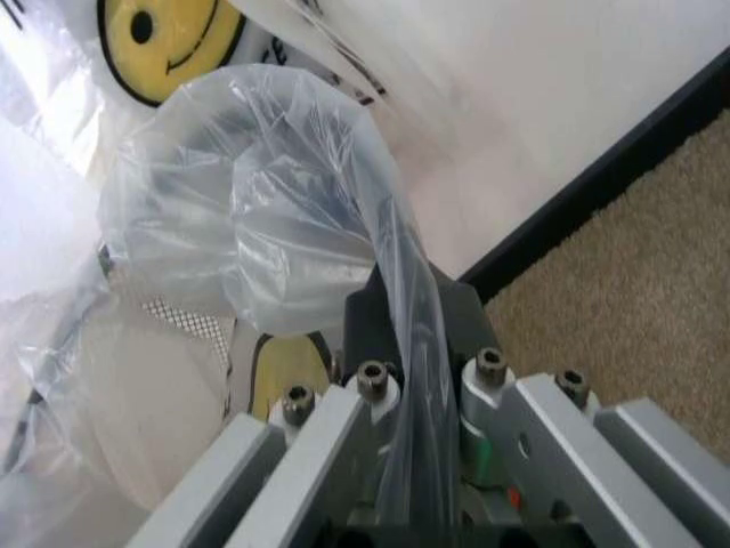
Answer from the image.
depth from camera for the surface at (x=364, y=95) 31.2cm
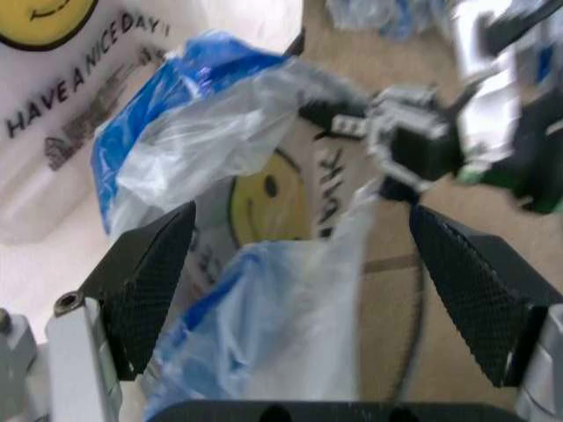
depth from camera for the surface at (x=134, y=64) 36.2cm
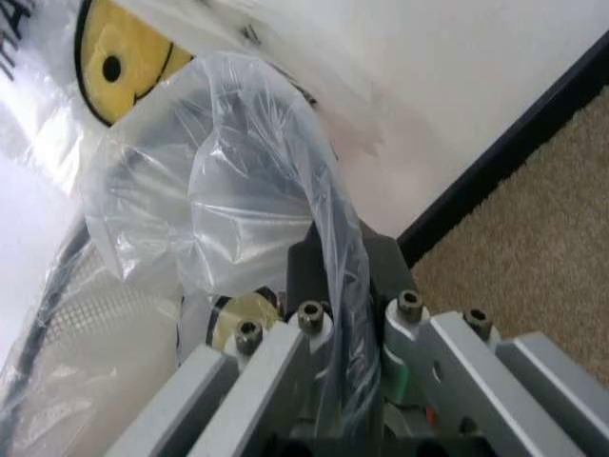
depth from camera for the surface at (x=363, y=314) 10.1cm
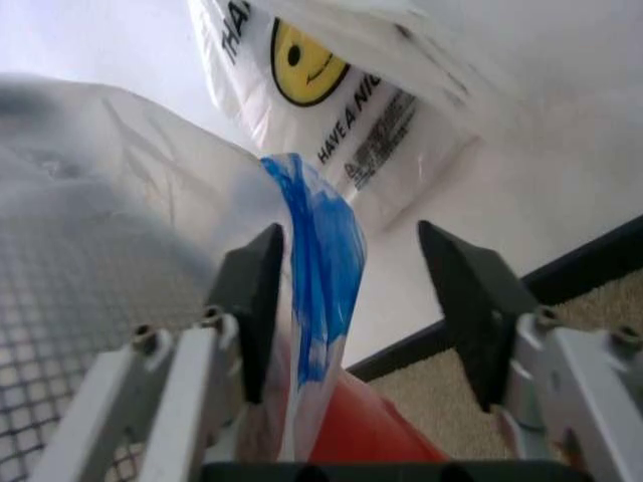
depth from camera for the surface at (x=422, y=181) 40.4cm
